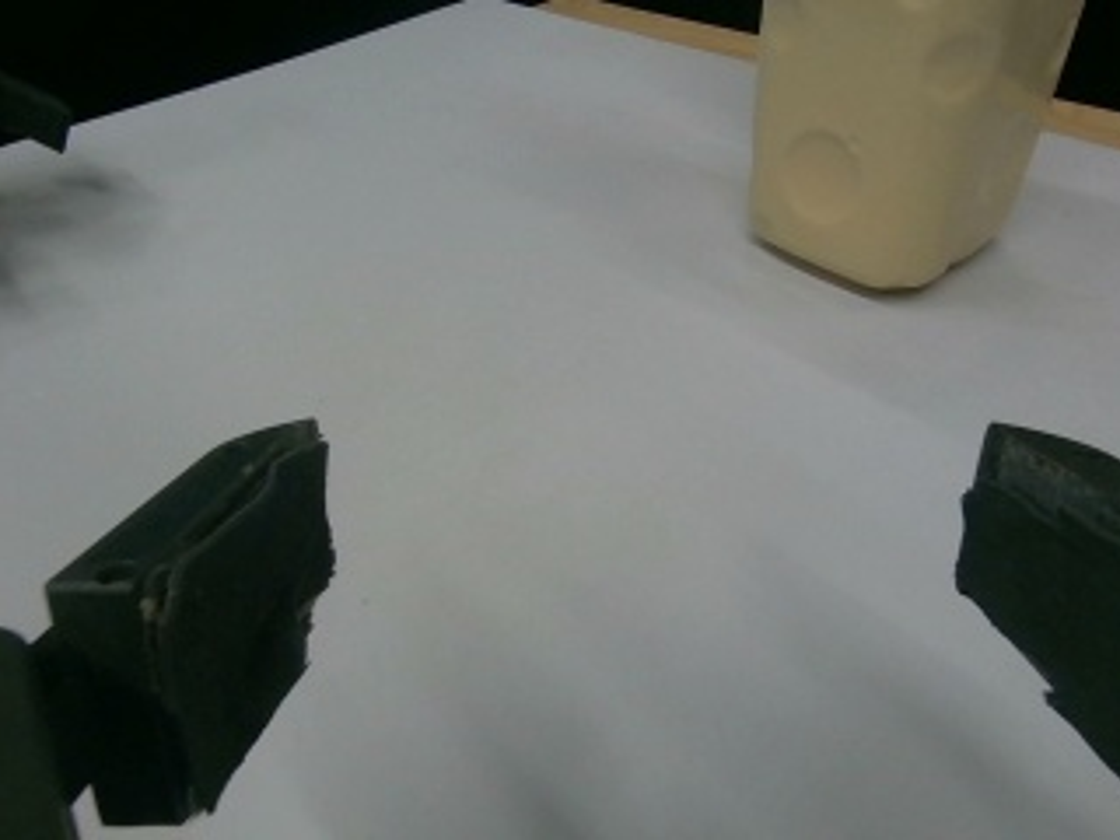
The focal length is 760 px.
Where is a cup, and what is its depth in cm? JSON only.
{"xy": [901, 141], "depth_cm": 23.9}
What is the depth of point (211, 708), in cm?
6.7
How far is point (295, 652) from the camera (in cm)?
8.2
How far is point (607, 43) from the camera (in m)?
0.521
